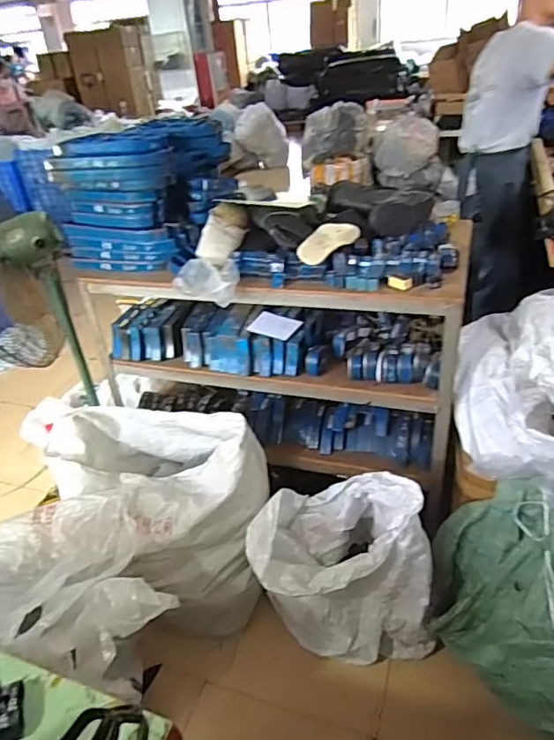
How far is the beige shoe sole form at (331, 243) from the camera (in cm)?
140.5
